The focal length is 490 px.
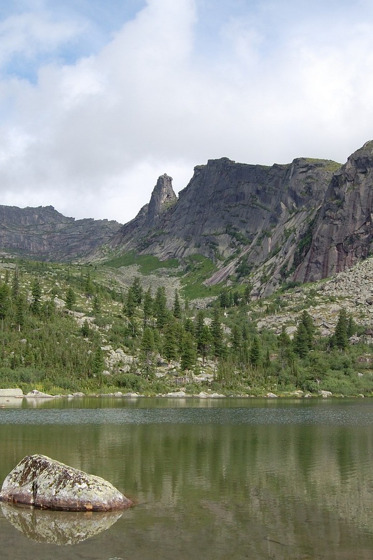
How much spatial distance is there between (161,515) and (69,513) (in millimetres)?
4424

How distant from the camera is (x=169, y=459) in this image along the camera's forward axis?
37.9 m

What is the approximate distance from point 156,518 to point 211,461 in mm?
15046

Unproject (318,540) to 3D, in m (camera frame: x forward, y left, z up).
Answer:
(20.14, -5.42, -10.63)

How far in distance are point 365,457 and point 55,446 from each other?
25.9 metres

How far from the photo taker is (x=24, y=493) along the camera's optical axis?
996 inches

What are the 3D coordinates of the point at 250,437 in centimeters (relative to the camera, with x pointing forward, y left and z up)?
(5069, -664, -1625)

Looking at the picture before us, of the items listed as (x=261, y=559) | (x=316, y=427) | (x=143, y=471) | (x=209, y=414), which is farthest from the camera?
(x=209, y=414)

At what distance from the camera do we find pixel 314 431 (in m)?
57.1

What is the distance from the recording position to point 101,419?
67.4 m

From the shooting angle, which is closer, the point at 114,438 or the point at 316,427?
the point at 114,438

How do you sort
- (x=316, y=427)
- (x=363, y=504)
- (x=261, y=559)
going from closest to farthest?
1. (x=261, y=559)
2. (x=363, y=504)
3. (x=316, y=427)

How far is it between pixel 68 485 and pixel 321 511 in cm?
1274

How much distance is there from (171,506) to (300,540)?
293 inches

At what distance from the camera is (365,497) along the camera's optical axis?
27.4 metres

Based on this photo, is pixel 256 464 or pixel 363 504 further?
pixel 256 464

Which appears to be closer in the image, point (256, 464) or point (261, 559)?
point (261, 559)

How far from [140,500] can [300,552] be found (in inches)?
401

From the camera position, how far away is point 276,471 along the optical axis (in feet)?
112

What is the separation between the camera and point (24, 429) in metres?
54.8

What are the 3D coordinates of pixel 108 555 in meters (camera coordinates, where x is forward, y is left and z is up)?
(18.16, 2.88, -10.16)

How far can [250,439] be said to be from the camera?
161 ft

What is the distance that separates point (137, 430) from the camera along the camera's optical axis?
185 feet
